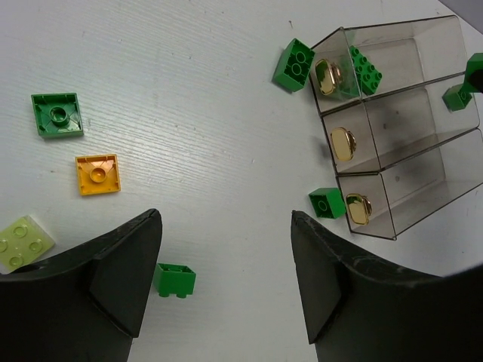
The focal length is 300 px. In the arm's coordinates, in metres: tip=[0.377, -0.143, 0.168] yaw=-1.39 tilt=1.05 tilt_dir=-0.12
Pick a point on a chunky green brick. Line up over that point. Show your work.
Chunky green brick: at (292, 71)
Spot straight below the gripper: (159, 213)
Error right in the picture ≈ 0.137 m
Error up in the picture ≈ 0.159 m
Picture right, in the arm's axes = (cos(yaw), sin(yaw)) = (cos(-1.39), sin(-1.39)) = (0.180, -0.984)
Picture up, in the arm's axes = (-sin(yaw), cos(yaw)) = (0.984, 0.180)
Move = error right × picture right + error up × picture up = 0.137 × (0.180, -0.984) + 0.159 × (0.984, 0.180) = (0.181, -0.106) m
Target = tip + move = (0.377, -0.143) + (0.181, -0.106) = (0.558, -0.249) m
Length of the move = √(0.181² + (-0.106)²) = 0.210 m
Lined up already (within 0.02 m)? 0.210 ≥ 0.02, so no
